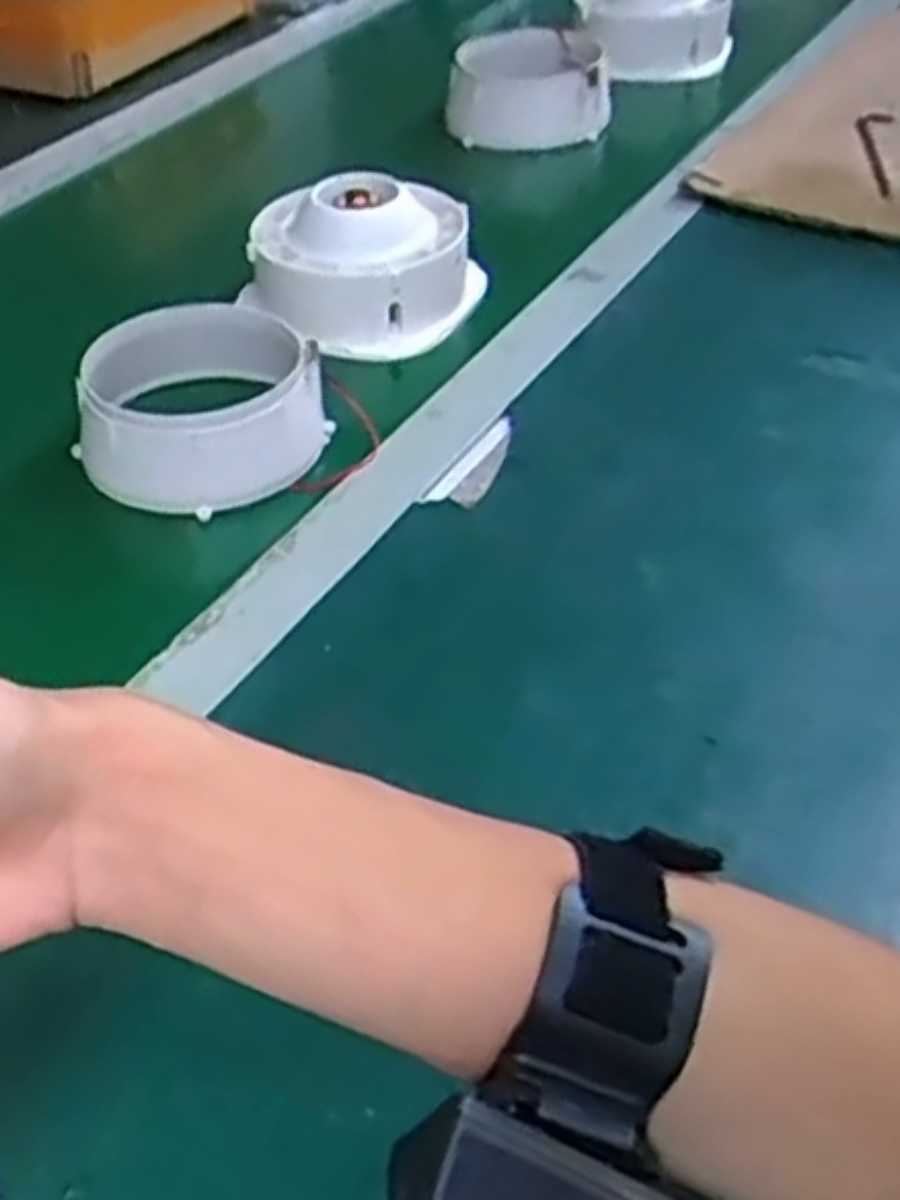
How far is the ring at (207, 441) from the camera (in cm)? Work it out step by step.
Opposite edges: (79, 424), (333, 424)
Physical size ≈ 13.1 cm
Size in the image = 333 - 79 = 254 px
Focal length ≈ 1210 px
Depth = focal length · physical size / size in the image = 1210 · 13.1 / 254 = 62.4 cm
